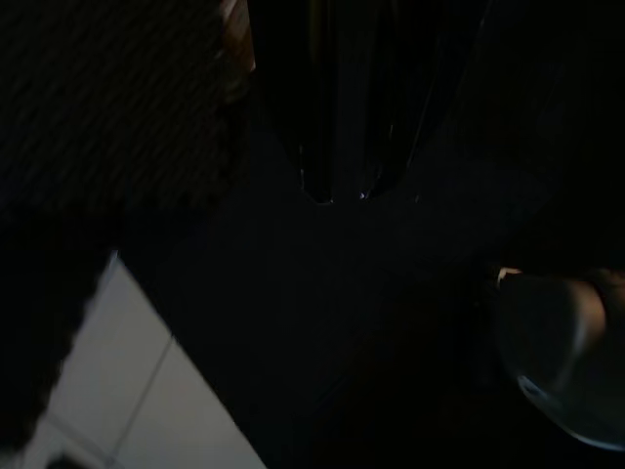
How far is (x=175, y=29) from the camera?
0.59 meters

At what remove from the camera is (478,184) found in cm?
58.9

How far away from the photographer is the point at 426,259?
59.3 centimetres

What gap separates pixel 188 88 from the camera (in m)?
0.63

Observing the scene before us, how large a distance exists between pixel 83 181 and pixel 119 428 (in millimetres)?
378

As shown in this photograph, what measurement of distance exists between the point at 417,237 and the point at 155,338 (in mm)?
447

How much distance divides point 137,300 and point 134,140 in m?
0.26

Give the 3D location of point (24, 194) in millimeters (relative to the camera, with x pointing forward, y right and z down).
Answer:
(529, -392, -66)

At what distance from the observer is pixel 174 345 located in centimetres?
62.8

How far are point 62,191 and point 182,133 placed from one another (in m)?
0.20

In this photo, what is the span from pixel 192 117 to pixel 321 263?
324 mm

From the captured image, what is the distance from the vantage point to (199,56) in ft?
2.06

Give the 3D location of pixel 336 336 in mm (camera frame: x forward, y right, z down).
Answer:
(616, 40, 148)

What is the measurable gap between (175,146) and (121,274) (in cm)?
23.3

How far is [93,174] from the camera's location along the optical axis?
0.57 m

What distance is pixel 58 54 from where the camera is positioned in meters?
0.50

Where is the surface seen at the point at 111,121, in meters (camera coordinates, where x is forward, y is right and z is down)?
(0.565, -0.291, -0.177)

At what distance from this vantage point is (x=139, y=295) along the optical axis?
659mm
